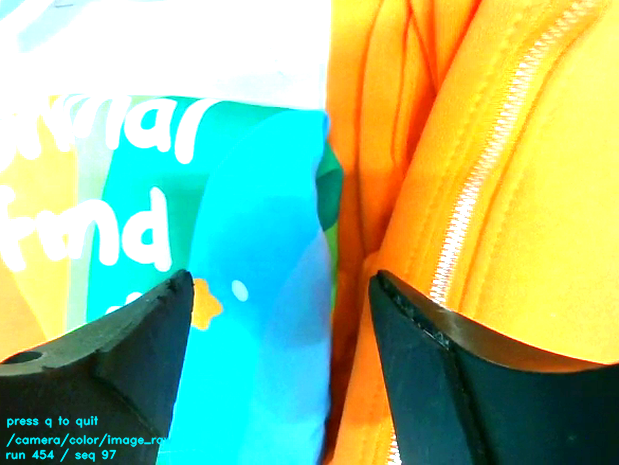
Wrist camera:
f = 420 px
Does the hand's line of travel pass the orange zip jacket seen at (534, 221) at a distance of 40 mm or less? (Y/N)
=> N
